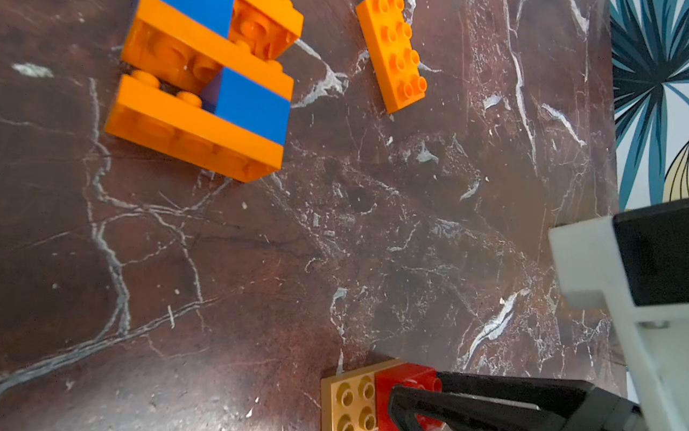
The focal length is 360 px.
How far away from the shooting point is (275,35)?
0.165 metres

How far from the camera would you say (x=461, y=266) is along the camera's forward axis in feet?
0.976

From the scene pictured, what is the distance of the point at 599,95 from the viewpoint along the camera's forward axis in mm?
557

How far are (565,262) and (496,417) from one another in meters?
0.062

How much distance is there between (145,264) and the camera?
0.138 meters

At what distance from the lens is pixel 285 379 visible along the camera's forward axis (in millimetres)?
178

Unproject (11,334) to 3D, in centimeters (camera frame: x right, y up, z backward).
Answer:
(-11.3, -3.8, -10.5)

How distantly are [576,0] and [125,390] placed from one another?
0.624 meters

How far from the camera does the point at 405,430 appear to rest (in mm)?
181

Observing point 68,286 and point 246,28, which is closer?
point 68,286

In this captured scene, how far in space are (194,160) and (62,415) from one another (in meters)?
0.104

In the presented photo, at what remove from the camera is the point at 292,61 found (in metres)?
0.200

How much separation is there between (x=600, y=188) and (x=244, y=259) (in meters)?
0.534

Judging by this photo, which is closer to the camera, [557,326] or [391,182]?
[391,182]

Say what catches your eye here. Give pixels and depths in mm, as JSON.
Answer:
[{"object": "loose long orange brick", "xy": [392, 50], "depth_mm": 244}, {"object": "tan brick", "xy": [350, 410], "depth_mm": 193}, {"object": "small red brick", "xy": [408, 379], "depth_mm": 203}]

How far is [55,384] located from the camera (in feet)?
0.368

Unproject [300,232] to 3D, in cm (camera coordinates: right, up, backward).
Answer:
(-2.5, -0.9, -19.3)

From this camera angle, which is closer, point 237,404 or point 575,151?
point 237,404
